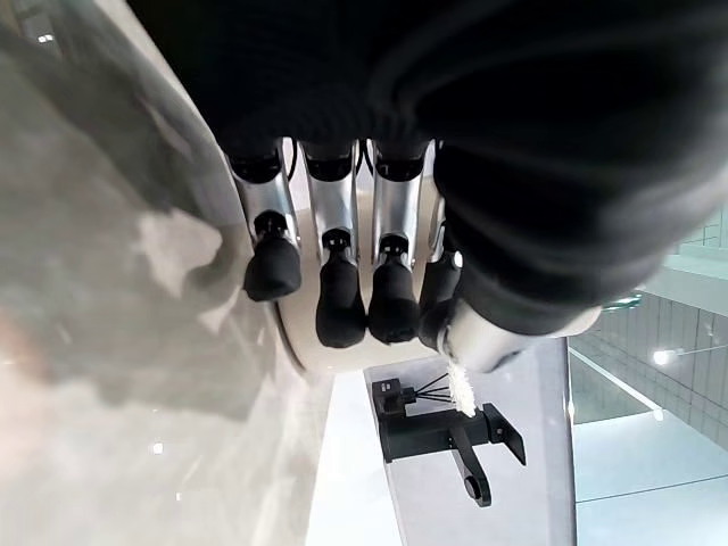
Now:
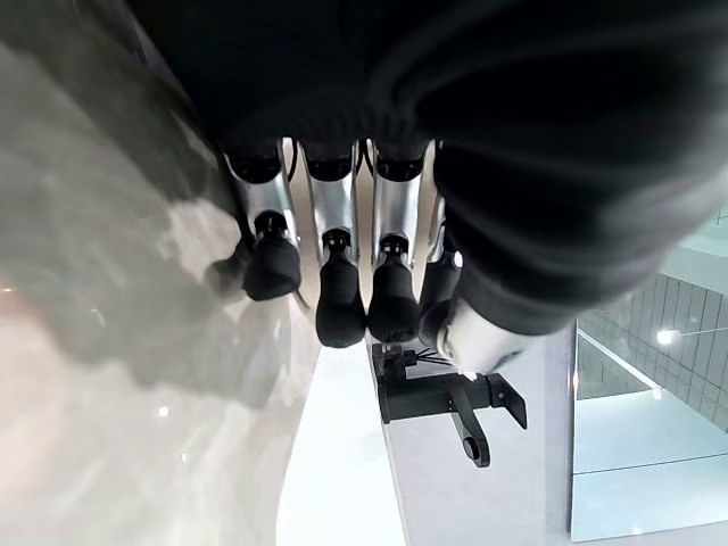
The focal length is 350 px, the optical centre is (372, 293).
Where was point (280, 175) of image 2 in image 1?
on the gripper
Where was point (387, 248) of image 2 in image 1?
moved
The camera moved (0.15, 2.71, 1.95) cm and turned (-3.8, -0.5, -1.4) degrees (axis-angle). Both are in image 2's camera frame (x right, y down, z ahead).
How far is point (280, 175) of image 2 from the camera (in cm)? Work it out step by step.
In image 1: it moves with the camera, so can't triangulate
Depth: about 11.0 cm
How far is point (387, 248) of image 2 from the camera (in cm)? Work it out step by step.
In image 1: it moved, so can't triangulate
Depth: about 13.6 cm
